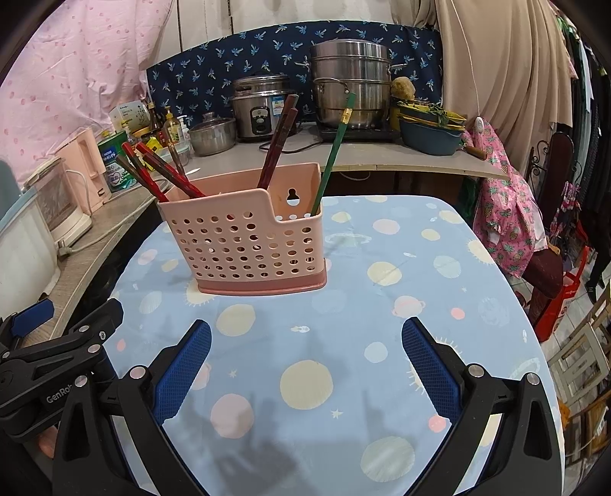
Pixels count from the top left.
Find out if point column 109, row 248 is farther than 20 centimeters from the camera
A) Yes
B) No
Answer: A
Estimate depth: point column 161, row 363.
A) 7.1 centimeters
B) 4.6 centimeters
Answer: A
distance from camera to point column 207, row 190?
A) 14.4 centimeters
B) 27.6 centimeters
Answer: B
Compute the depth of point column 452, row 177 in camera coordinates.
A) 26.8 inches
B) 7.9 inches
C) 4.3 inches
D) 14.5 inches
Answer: A
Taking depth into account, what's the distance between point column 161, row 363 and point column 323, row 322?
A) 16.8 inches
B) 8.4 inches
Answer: B
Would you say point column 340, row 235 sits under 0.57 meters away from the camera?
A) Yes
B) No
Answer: A
